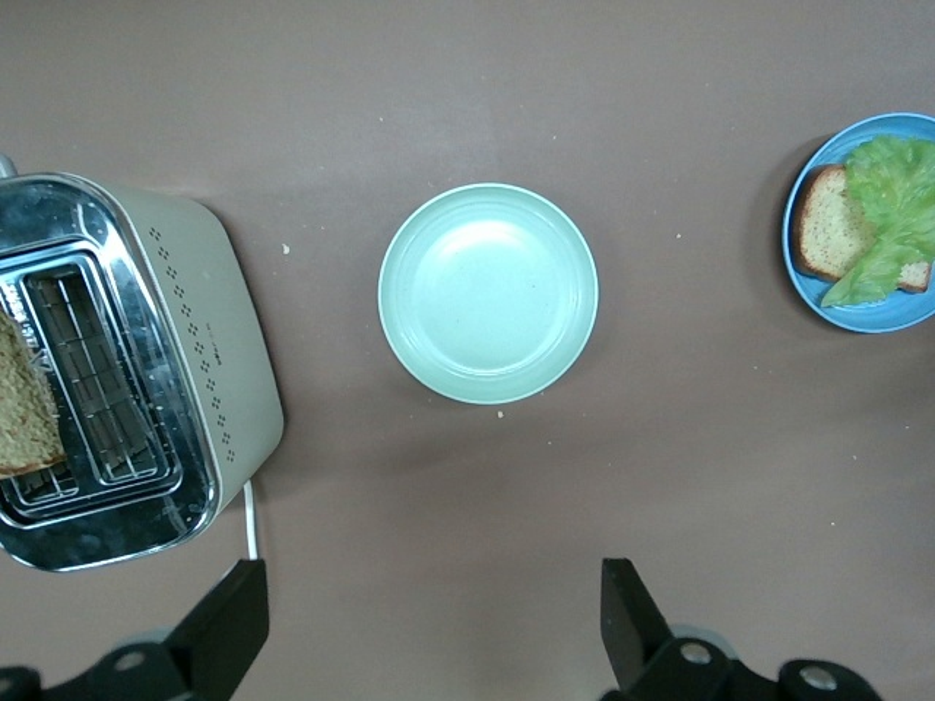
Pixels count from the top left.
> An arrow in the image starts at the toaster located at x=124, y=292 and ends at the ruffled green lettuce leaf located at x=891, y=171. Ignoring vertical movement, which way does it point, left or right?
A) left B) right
B
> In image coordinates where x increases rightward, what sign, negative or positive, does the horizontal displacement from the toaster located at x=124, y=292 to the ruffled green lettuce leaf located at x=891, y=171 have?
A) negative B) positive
B
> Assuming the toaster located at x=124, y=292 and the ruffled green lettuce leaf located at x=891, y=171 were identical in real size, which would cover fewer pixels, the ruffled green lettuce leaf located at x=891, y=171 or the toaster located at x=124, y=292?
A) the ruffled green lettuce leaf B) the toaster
A
